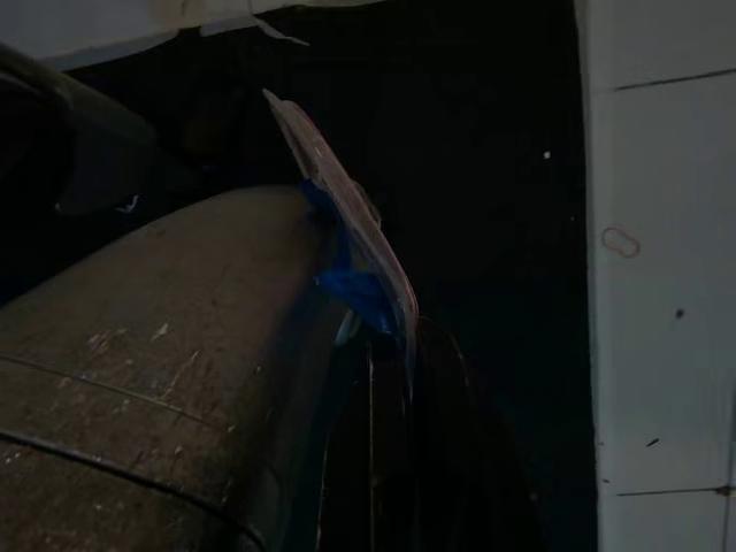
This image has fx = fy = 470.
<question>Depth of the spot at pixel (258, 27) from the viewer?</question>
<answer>59.3cm.</answer>
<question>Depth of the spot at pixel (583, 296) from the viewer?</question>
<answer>63.8cm.</answer>
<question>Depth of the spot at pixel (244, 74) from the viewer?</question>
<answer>60.4cm.</answer>
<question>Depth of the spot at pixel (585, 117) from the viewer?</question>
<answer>58.7cm.</answer>
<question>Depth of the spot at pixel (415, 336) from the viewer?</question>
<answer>8.8cm.</answer>
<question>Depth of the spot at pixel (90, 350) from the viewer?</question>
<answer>9.2cm.</answer>
